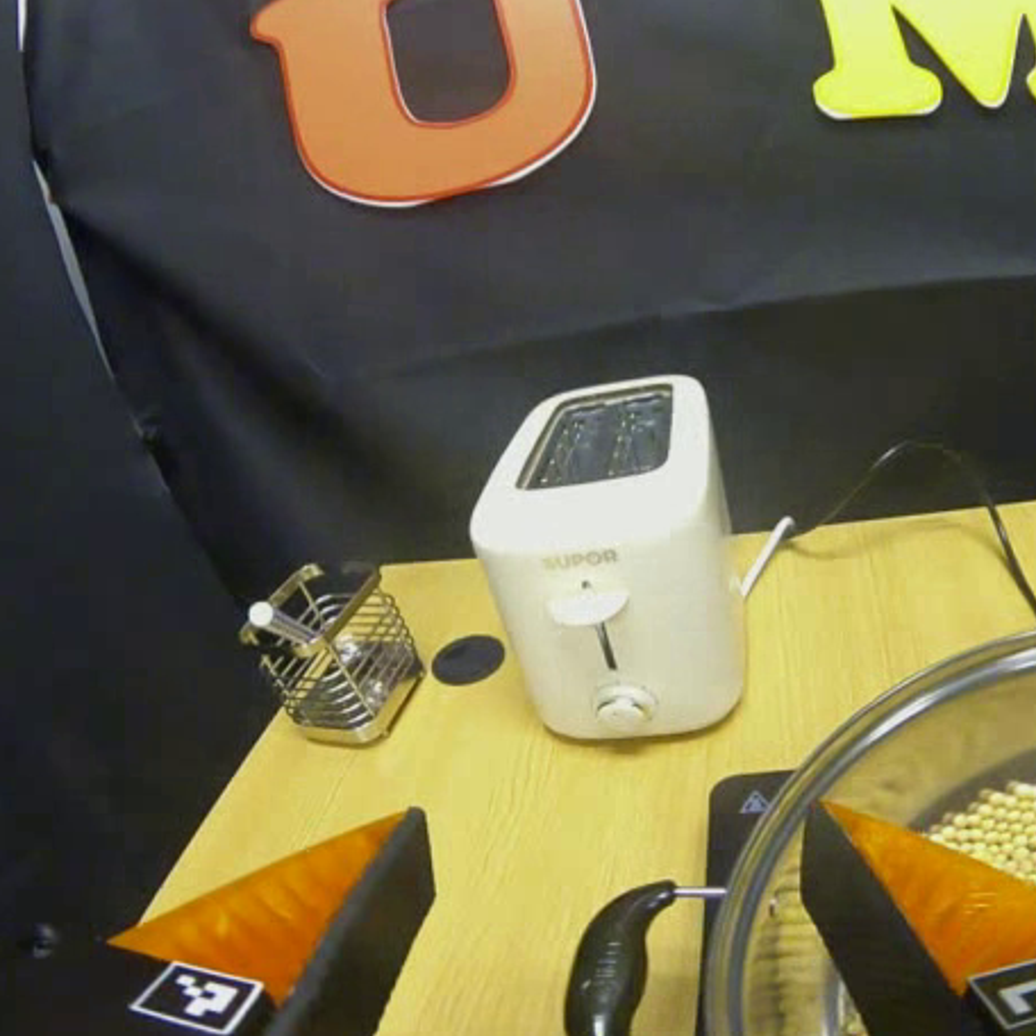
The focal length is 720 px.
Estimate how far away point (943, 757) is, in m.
0.233
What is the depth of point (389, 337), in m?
0.571
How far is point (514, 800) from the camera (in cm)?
34.9
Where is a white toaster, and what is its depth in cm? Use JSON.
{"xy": [598, 512], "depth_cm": 31.5}
